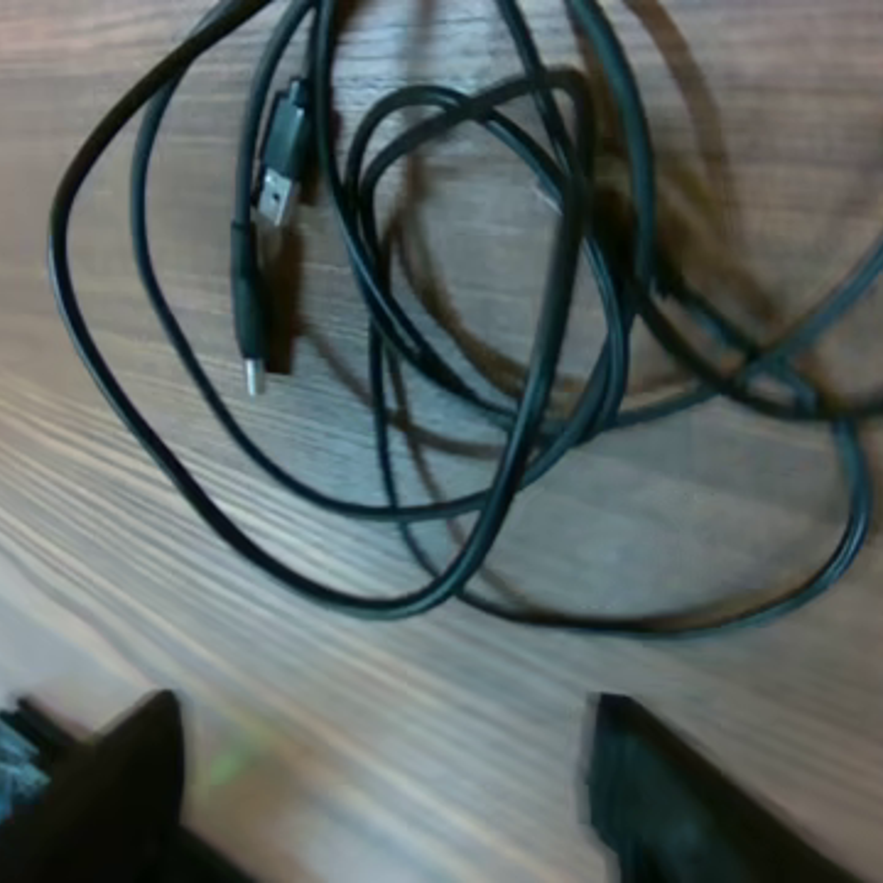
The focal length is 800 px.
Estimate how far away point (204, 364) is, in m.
0.25
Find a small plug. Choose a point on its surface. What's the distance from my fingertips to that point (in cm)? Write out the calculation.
Where the fingertips would meet: pixel (397, 732), depth: about 9.5 cm
Small plug: pixel (290, 123), depth: about 19.3 cm
Forward = object depth - fingertip depth = 19.3 - 9.5 = 9.8 cm
Right of the fingertips: about -2.6 cm
Down from the fingertips: about -11.2 cm
Straight-line distance = sqrt(forward^2 + right^2 + down^2) = sqrt(9.8^2 + (-2.6)^2 + (-11.2)^2) = 15.1 cm
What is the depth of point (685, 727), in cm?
19.1
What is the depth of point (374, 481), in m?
0.23
